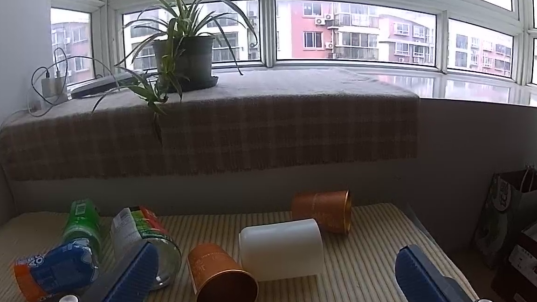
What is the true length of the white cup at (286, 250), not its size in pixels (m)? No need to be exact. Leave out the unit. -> 0.10
